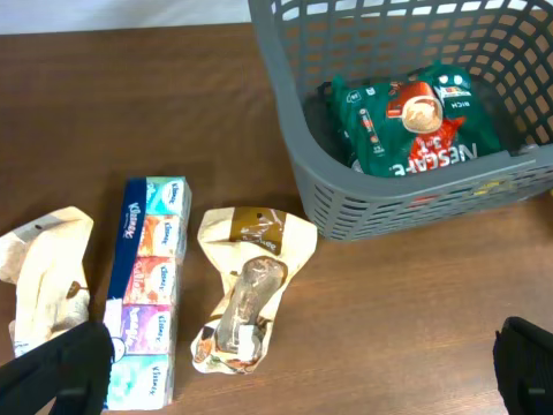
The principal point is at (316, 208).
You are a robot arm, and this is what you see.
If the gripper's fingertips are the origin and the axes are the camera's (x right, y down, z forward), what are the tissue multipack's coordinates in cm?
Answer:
(-19.5, -4.2, 36.7)
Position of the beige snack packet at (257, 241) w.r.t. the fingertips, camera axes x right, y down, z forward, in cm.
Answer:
(-7.1, 0.8, 37.2)
